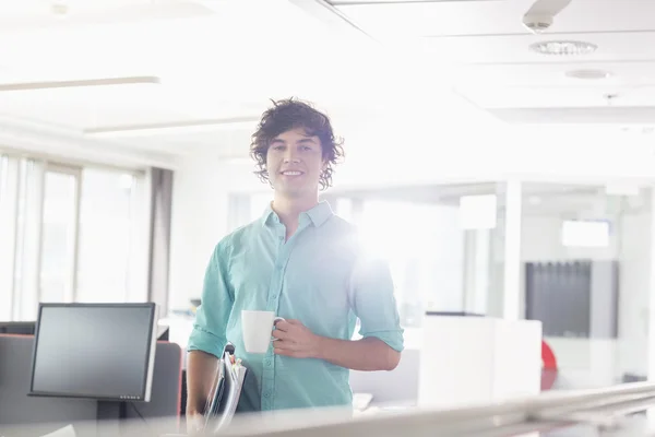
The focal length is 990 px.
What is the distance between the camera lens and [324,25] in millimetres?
4090

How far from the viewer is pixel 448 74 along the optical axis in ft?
16.4

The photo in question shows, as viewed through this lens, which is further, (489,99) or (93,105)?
(93,105)

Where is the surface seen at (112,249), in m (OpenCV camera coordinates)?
(-2.21, 0.32, 10.19)

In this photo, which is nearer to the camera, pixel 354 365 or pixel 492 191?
pixel 354 365

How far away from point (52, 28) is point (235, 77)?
1.50 metres

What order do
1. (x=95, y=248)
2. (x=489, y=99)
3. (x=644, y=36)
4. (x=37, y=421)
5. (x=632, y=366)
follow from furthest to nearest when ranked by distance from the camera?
(x=95, y=248) → (x=632, y=366) → (x=489, y=99) → (x=644, y=36) → (x=37, y=421)

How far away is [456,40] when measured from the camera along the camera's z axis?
4.27 metres

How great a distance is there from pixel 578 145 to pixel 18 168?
4891mm

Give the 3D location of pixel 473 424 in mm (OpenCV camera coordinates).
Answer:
(106, 149, 717)

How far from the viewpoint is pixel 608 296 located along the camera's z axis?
26.0 ft

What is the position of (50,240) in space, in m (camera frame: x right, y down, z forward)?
(-2.63, 0.21, 9.39)

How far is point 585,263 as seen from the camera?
7.97 metres

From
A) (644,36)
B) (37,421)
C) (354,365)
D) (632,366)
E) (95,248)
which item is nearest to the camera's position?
(354,365)

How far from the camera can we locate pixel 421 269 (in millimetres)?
8648

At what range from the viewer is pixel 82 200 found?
31.9ft

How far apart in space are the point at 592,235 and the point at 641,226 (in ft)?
1.25

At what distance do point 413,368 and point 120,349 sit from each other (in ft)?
10.1

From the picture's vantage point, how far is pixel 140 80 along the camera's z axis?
521 cm

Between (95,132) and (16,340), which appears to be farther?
(95,132)

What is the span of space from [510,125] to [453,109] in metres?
0.80

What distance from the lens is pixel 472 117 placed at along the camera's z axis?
7656 millimetres

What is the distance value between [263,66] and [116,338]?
3.60 metres
